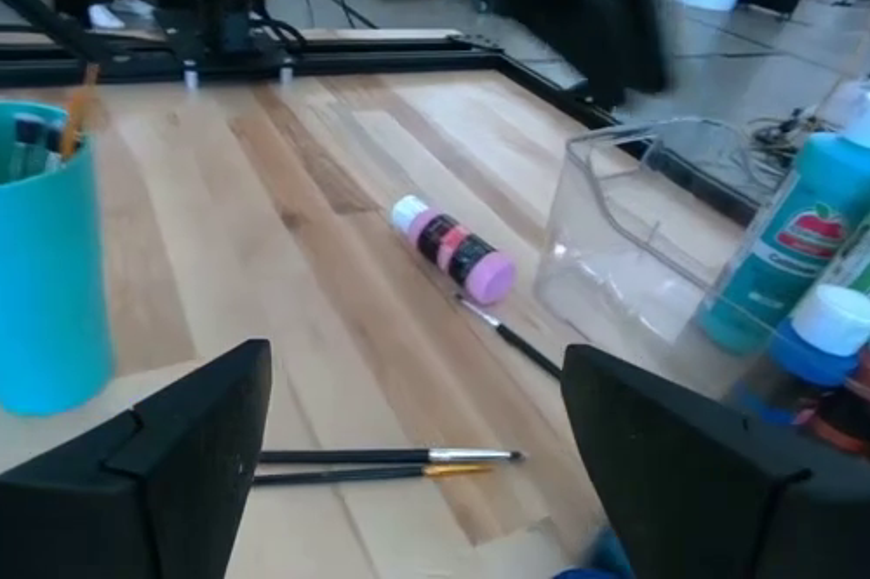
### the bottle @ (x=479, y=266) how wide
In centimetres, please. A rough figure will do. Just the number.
3

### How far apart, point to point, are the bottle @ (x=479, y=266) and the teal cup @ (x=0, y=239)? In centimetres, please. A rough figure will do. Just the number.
26

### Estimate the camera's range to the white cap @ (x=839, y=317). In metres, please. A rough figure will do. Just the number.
0.25

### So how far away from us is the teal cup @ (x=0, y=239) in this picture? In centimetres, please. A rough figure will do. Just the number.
21

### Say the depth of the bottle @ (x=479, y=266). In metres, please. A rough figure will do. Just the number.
0.36

